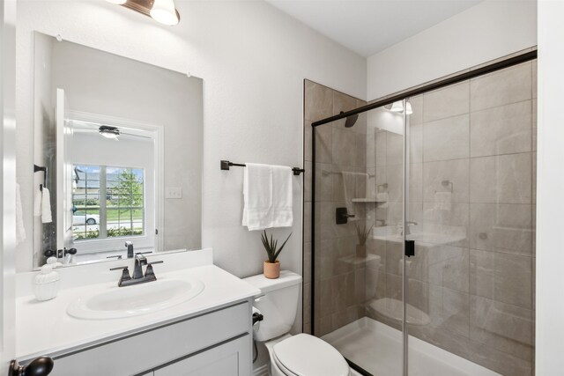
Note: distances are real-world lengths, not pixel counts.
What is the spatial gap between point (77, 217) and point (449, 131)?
197 cm

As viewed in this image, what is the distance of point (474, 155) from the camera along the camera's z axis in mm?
1409

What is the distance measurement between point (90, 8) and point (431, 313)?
7.93ft

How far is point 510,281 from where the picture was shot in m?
1.33

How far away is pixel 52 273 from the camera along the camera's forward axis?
1022mm

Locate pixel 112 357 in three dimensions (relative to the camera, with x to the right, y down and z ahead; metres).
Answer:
(-0.53, 0.54, 0.81)

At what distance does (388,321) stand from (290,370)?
2.66 ft

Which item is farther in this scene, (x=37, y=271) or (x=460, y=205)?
(x=460, y=205)

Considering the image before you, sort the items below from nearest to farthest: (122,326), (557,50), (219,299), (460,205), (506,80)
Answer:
(557,50)
(122,326)
(219,299)
(506,80)
(460,205)

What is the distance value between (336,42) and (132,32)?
1.61 m

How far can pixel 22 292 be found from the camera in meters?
1.02

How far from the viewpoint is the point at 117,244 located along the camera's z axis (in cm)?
127

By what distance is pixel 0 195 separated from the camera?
38 cm

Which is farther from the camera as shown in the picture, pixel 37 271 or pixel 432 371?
pixel 432 371

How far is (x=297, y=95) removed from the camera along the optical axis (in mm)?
1959

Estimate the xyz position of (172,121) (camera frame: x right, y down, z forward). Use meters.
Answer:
(-0.61, -0.37, 1.44)

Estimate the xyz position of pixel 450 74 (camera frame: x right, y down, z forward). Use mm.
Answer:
(1272, -857, 1946)

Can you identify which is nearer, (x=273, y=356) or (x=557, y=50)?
(x=557, y=50)

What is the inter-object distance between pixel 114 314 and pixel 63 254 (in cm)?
48

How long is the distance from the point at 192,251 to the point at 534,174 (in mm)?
1764

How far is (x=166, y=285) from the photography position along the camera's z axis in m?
1.24

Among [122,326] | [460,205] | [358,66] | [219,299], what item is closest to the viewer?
[122,326]

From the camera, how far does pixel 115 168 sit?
50.3 inches
